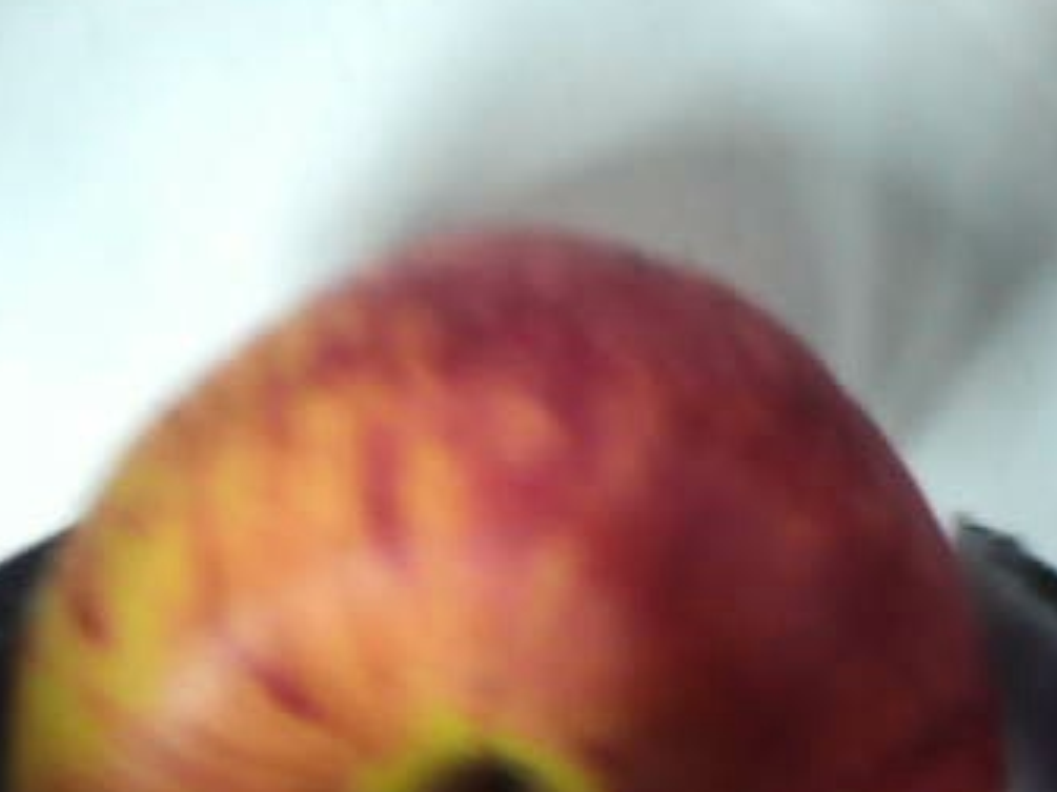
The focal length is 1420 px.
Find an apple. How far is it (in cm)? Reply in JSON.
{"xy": [506, 632], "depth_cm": 8.5}
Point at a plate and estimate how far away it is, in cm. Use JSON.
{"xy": [159, 1], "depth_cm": 13.9}
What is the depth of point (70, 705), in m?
0.092
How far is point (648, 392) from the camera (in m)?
0.092
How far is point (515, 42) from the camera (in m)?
0.142
